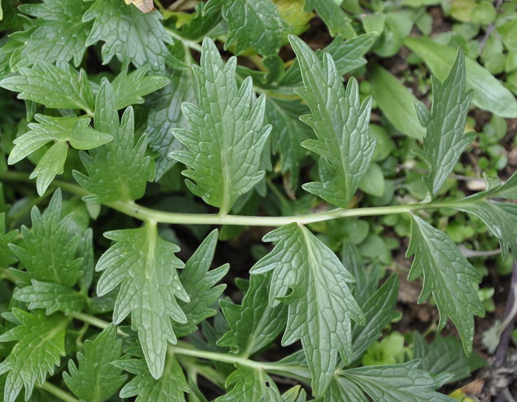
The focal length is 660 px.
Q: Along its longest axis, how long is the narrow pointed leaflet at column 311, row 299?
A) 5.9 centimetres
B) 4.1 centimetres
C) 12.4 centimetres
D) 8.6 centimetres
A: A)
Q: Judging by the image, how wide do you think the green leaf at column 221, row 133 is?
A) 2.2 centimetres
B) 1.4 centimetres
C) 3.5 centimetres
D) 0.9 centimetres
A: C)
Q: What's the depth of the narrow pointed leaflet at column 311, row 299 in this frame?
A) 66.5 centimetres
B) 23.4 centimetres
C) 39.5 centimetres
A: B)
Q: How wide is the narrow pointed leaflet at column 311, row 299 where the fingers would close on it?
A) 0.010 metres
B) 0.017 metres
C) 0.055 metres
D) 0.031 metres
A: D)
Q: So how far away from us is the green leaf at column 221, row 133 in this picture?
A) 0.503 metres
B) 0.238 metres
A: B)
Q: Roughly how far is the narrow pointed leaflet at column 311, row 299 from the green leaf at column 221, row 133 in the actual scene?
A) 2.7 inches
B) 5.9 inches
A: A)
